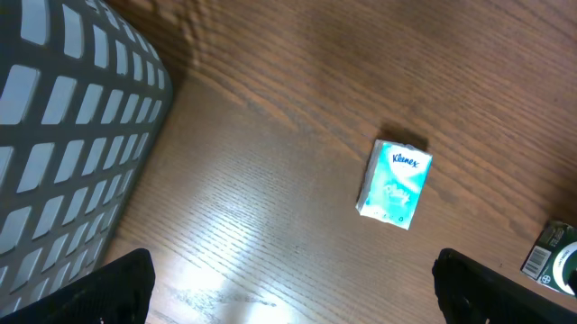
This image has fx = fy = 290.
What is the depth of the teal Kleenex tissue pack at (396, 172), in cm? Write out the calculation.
True span ≈ 7.3 cm
Edge pixels: (381, 220), (405, 145)
Span in pixels = √((405 - 381)² + (220 - 145)²) = 79 px
Distance from the camera = focal length × true span / span in pixels = 290 × 7.3 / 79 = 26.8 cm
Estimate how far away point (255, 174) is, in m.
0.308
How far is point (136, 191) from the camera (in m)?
0.314
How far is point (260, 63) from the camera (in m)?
0.297
